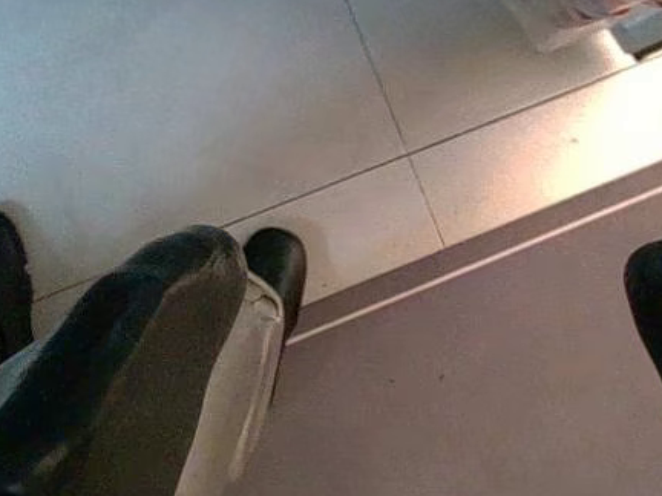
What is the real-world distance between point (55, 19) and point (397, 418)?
0.530 m

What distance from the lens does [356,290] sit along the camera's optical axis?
25.19 inches

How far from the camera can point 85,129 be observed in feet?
2.112

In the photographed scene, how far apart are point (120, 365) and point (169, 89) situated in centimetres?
61.3

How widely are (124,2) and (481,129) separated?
38.6 centimetres

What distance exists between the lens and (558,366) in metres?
0.633

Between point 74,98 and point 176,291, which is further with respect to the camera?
point 74,98

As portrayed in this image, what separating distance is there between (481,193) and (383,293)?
0.146 meters

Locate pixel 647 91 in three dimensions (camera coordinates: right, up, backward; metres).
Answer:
(0.335, 0.166, -0.622)

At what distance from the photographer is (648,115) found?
62.2cm

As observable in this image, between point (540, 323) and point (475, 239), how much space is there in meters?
0.109

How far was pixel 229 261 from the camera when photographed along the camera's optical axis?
0.332 ft

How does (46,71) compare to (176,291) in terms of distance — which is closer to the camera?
(176,291)

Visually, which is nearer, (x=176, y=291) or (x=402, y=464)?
(x=176, y=291)

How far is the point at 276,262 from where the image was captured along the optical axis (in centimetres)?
62.5

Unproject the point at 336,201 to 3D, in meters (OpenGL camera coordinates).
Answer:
(0.006, 0.049, -0.650)

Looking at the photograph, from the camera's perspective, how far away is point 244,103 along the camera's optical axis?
0.640 metres

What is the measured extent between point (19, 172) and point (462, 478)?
0.549 metres

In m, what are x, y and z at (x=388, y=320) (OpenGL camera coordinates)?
(0.059, -0.074, -0.639)

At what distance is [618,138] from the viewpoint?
0.625 m

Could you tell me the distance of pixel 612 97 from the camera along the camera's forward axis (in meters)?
0.623
